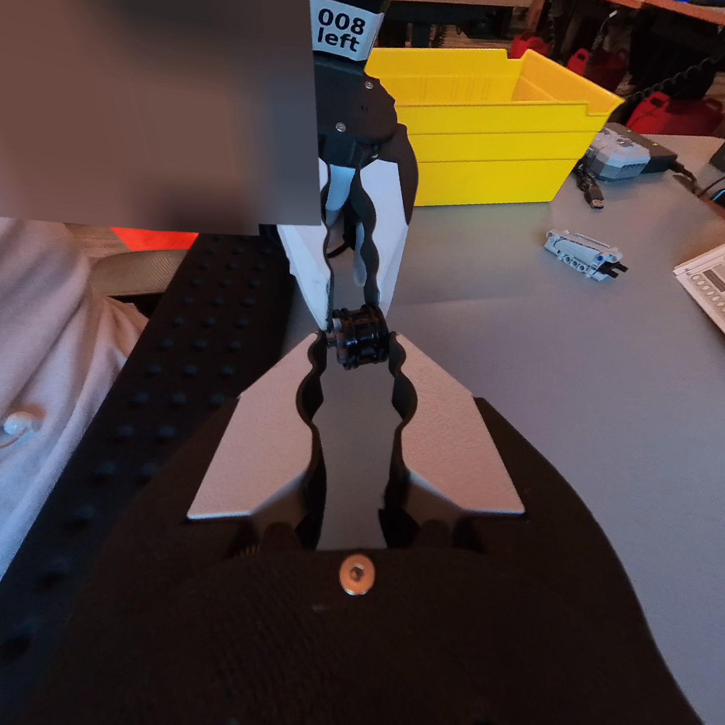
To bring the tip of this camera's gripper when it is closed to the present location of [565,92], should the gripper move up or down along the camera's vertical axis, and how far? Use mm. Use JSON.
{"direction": "up", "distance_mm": 297}

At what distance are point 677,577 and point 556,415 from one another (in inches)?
3.79

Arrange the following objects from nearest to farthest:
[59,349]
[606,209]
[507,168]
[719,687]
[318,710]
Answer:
[318,710] < [719,687] < [59,349] < [507,168] < [606,209]

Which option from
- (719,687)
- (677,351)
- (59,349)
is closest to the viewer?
(719,687)

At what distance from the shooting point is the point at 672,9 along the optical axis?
162.2 cm

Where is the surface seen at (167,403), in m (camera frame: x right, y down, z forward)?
(-0.118, 0.025, 0.184)

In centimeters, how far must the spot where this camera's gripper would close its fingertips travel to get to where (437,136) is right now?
26.5

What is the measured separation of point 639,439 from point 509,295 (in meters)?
0.145

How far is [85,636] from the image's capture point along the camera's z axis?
47mm

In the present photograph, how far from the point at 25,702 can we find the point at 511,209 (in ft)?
1.657

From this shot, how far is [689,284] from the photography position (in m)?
0.290

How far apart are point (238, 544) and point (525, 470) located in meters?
0.064

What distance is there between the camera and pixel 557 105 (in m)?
0.286

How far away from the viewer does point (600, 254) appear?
0.924 feet

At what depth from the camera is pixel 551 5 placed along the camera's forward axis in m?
3.057

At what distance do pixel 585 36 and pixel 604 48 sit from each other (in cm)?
19.9

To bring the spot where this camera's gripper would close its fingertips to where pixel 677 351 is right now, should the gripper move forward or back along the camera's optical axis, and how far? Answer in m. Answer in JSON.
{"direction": "forward", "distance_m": 0.093}

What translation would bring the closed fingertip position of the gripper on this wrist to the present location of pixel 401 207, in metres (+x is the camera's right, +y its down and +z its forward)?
(0.024, -0.075, 0.020)

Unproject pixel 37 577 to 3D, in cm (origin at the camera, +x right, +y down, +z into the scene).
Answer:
(-14.3, 9.4, 13.3)

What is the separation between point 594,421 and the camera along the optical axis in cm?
20.9

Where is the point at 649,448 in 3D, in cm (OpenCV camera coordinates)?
(18.7, 5.6, 19.8)

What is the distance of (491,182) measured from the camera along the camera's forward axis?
1.140ft

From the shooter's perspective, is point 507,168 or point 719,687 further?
point 507,168

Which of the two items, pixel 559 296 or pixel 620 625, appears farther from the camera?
pixel 559 296

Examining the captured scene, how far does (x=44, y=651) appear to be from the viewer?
0.120m

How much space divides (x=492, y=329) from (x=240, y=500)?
24.0 cm

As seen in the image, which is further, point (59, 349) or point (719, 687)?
point (59, 349)
